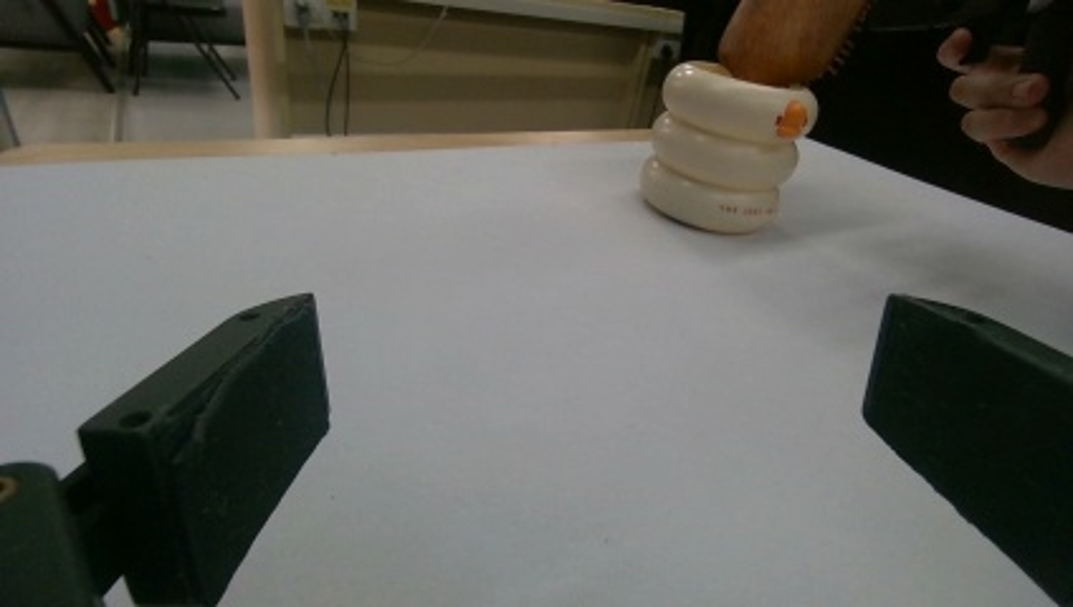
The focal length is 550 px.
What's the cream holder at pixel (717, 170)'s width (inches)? 3.8 inches
